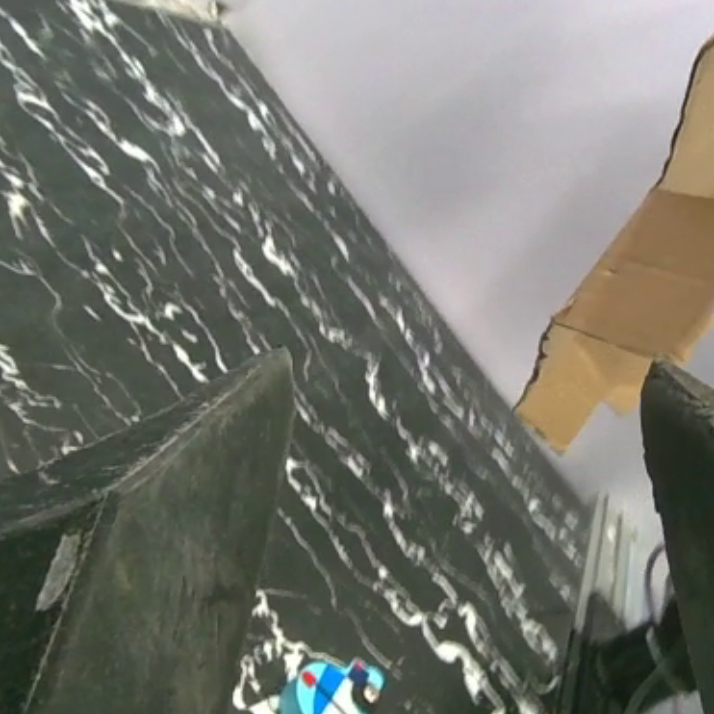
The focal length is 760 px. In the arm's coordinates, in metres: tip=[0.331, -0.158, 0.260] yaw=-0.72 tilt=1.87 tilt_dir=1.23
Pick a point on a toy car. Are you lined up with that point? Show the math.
Toy car: at (328, 699)
Where the gripper would land, going straight down: left of the image
Error right in the image: about 0.155 m
Error up in the image: about 0.134 m
Image right, in the arm's axes = (cos(yaw), sin(yaw)) = (cos(-0.72), sin(-0.72)) = (0.752, -0.659)
Image up, in the arm's axes = (-sin(yaw), cos(yaw)) = (0.659, 0.752)
Move = error right * image right + error up * image up = 0.155 * (0.752, -0.659) + 0.134 * (0.659, 0.752) = (0.205, -0.001) m
Target = tip + move = (0.331, -0.158) + (0.205, -0.001) = (0.536, -0.159) m
Distance to move = sqrt(0.205^2 + (-0.001)^2) = 0.205 m
Lined up (within 0.02 m)? 0.205 >= 0.02, so no
